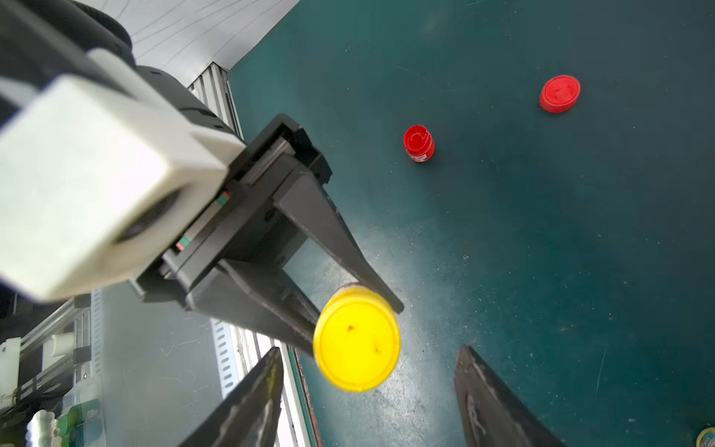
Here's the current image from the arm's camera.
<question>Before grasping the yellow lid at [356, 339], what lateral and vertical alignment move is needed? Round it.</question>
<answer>Left 0 cm, then up 1 cm.</answer>
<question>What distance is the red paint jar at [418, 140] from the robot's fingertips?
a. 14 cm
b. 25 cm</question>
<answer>b. 25 cm</answer>
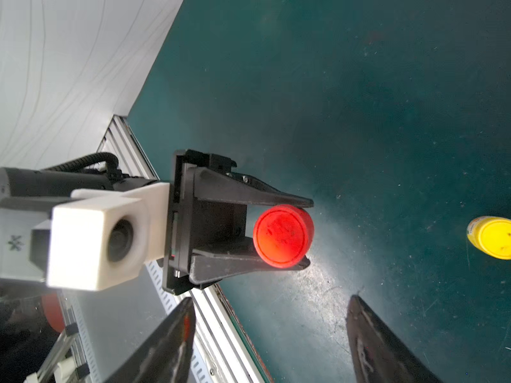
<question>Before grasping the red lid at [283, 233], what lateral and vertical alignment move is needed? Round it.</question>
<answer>Right 1 cm, then up 1 cm.</answer>
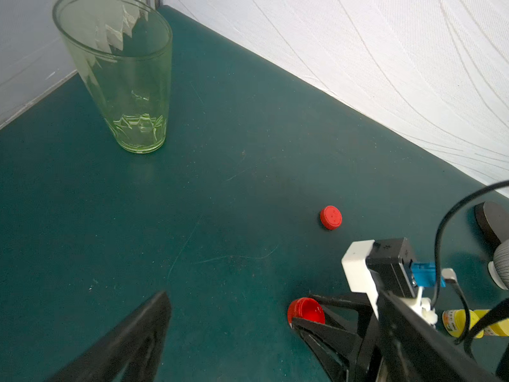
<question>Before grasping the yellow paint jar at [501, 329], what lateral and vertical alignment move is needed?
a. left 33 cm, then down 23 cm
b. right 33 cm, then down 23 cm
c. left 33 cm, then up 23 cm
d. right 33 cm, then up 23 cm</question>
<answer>b. right 33 cm, then down 23 cm</answer>
